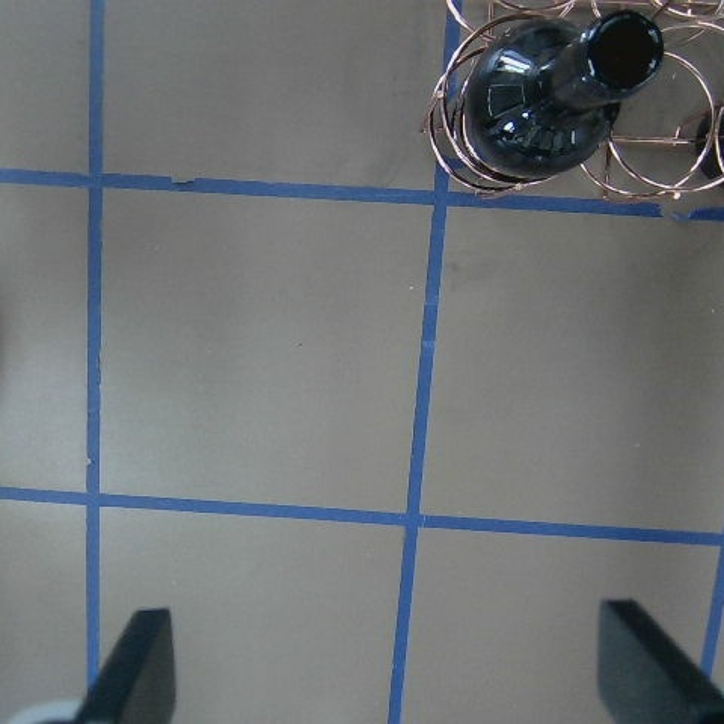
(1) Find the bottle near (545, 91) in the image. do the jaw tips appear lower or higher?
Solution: Lower.
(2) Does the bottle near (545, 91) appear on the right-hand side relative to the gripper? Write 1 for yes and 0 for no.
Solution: 1
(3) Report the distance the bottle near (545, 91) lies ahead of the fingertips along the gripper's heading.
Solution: 5.5 in.
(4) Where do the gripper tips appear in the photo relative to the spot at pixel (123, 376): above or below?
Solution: Below.
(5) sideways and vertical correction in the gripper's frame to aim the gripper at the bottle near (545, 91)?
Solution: 3.0 in to the right and 6.2 in up.
